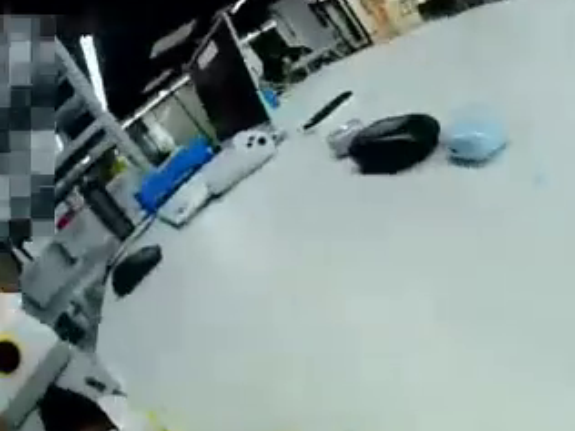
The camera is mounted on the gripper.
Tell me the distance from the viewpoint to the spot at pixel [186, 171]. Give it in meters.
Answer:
1.19 m
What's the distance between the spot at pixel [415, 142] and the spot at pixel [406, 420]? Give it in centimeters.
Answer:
21 cm
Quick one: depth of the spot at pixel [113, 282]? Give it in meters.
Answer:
0.53 m
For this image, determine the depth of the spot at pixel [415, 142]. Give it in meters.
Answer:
0.28 m
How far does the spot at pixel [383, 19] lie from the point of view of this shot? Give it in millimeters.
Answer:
5126 mm
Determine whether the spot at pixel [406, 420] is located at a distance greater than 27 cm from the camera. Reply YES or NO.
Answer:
NO
